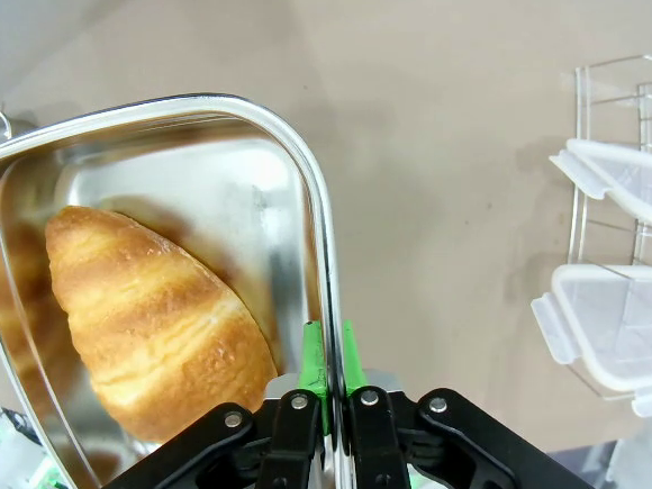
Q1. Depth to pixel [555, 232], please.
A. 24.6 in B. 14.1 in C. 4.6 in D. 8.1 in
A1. B

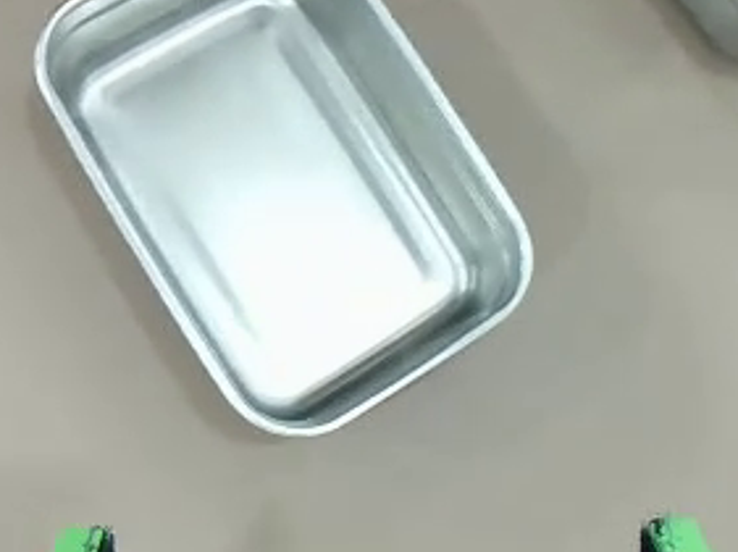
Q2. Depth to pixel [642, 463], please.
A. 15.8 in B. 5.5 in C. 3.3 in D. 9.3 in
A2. A

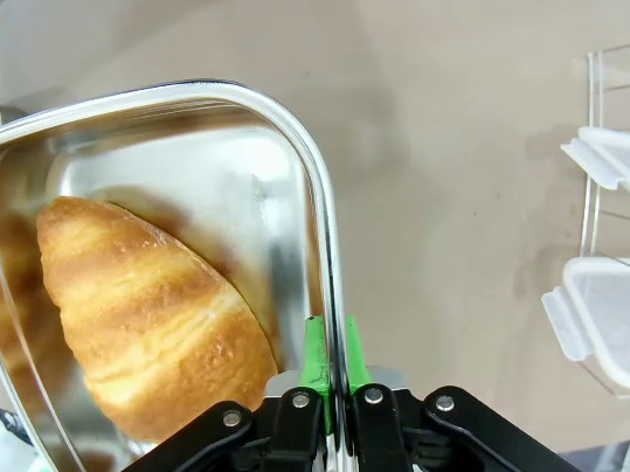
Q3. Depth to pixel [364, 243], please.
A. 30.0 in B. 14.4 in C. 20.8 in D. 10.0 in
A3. B

